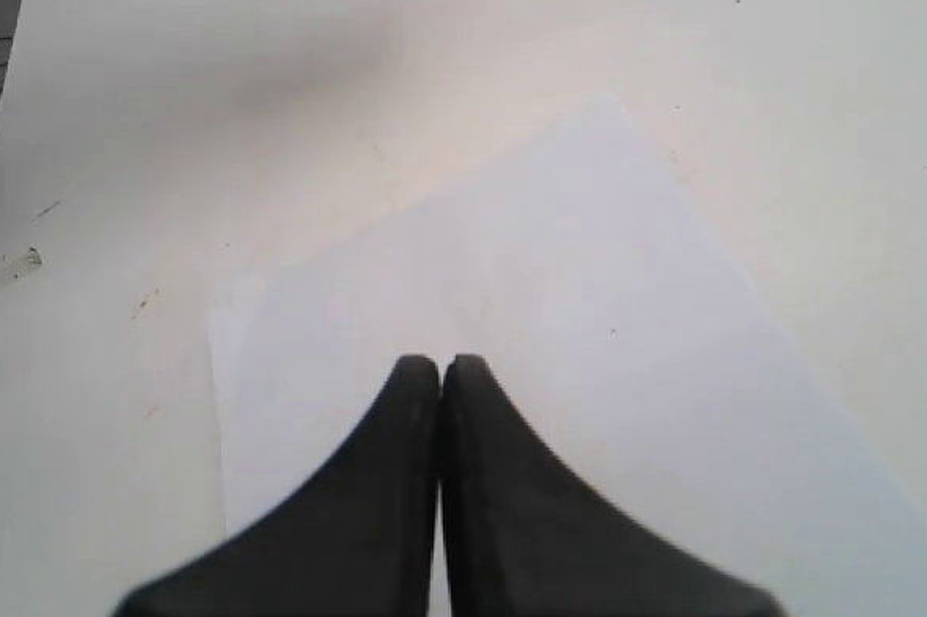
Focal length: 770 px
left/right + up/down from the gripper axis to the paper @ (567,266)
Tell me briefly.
You'd move 0.057 meters to the right and 0.049 meters down.
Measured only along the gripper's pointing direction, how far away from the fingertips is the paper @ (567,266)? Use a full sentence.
The fingertips would draw level with the paper @ (567,266) after a forward move of 0.191 meters.
